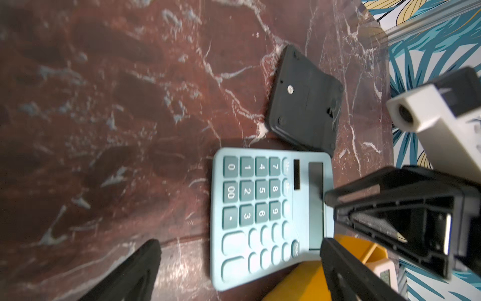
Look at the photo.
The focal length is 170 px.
Laterally, the calculator near <273, 217> lies away from the gripper tips by 0.035 m to the right.
In the gripper's forward direction, the gap from the tips to the calculator near <273, 217> measures 0.065 m.
